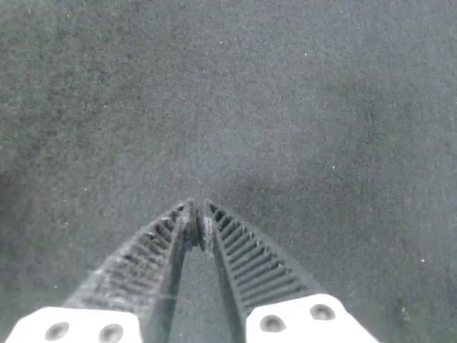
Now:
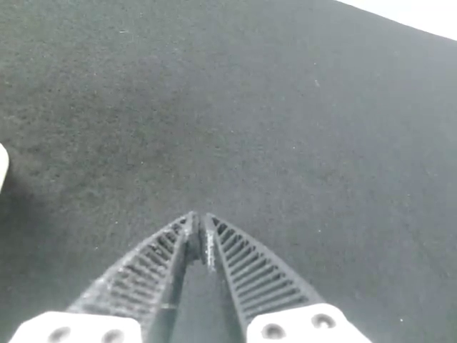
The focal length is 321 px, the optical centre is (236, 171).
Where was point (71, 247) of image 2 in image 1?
[40, 217]
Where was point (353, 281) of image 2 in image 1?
[369, 222]
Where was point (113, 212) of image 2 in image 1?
[83, 172]
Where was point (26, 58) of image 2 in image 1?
out of view
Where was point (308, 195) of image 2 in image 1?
[320, 123]
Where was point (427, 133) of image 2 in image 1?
out of view
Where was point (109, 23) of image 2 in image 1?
out of view
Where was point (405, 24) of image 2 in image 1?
out of view
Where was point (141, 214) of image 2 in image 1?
[115, 170]
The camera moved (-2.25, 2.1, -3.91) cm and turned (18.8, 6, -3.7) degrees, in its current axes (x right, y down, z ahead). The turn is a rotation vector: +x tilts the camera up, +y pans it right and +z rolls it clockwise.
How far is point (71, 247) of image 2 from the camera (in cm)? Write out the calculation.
Same point in image 1: (40, 217)
Lens distortion: small
Without the rotation = (40, 217) rotated by (-18.8, -6, 3.7) degrees = (-42, 326)
Disparity in x = -42 − 71 = -113 px
Pixels from centre = -42 − 236 = -278 px
Depth = (focal length × move right − pixels from centre × move ahead) ÷ disparity = (321 × (-2.25) − (-278) × (-3.91)) ÷ (-113) = (-722.25 − 1086.98) ÷ (-113) = -1809.23 ÷ (-113) = 16.0 cm
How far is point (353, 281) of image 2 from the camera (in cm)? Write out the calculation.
Same point in image 1: (369, 222)
Lens distortion: small
Without the rotation = (369, 222) rotated by (-18.8, -6, 3.7) degrees = (337, 344)
Disparity in y = 344 − 281 = 63 px
Pixels from centre = 344 − 171 = 173 px
Depth = (focal length × move down − pixels from centre × move ahead) ÷ disparity = (321 × 2.1 − 173 × (-3.91)) ÷ 63 = (674.1 − (-676.43)) ÷ 63 = 1350.53 ÷ 63 = 21.4 cm
